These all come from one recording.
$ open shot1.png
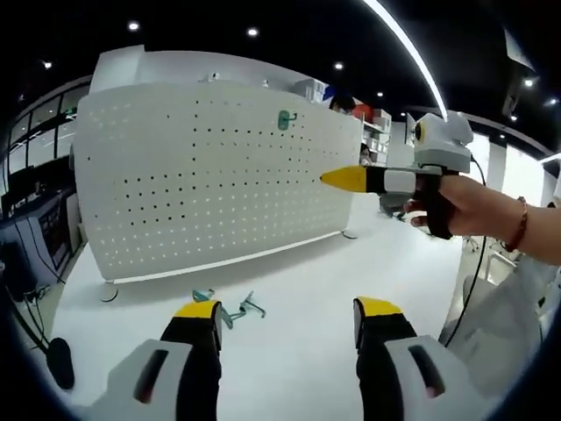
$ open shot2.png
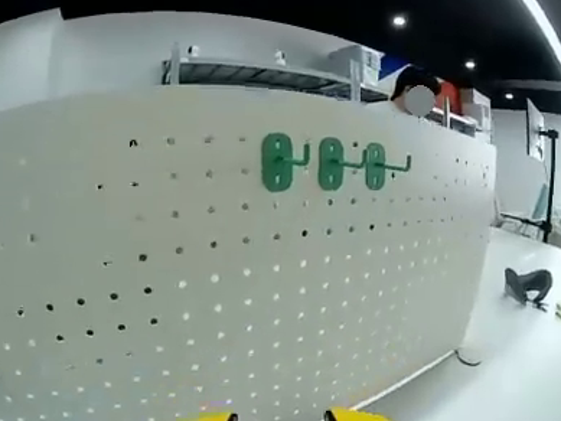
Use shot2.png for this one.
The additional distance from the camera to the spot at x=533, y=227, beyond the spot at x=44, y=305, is 4.7 feet.
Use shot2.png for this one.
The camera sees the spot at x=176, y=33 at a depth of 7.5 feet.
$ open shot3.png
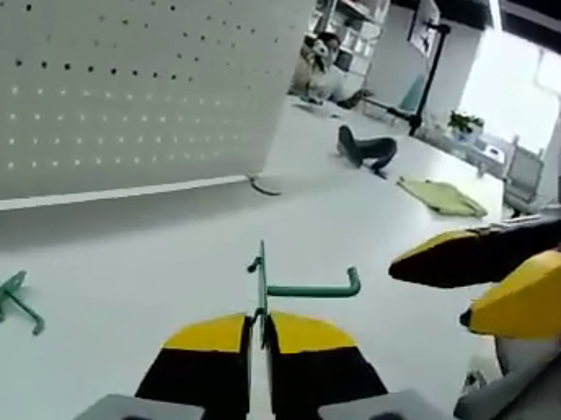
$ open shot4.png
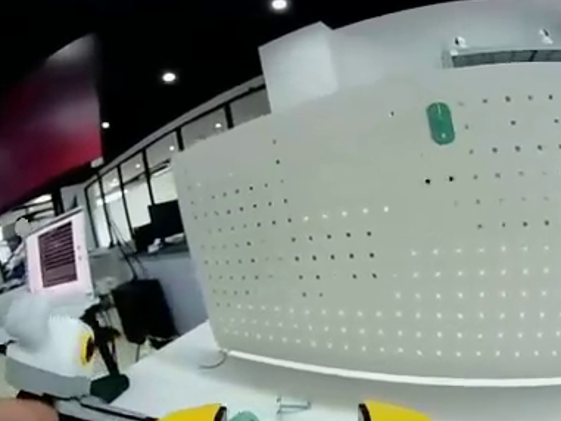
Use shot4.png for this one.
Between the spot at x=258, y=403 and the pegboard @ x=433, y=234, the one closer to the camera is the pegboard @ x=433, y=234.
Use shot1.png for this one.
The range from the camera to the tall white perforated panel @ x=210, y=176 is 1.0 feet.
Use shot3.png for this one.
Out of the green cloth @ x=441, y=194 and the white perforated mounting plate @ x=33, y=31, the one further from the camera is the green cloth.
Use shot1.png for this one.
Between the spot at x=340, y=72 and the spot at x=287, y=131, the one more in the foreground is the spot at x=287, y=131.
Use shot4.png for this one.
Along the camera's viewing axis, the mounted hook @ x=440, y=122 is 0.9 feet out.
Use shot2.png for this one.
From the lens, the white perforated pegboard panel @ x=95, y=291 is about 0.6 feet away.
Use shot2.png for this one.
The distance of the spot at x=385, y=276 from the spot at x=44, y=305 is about 1.1 feet.
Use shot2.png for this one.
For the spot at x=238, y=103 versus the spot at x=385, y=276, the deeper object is the spot at x=385, y=276.
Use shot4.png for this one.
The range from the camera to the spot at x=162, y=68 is 11.0 feet.
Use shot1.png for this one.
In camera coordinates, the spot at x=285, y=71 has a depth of 8.5 feet.
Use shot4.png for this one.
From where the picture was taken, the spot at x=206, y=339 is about 2.0 feet away.
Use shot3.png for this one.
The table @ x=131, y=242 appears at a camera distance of 1.1 feet.
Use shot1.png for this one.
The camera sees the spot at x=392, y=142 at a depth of 14.7 feet.
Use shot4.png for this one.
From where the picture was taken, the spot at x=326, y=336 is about 1.3 feet away.
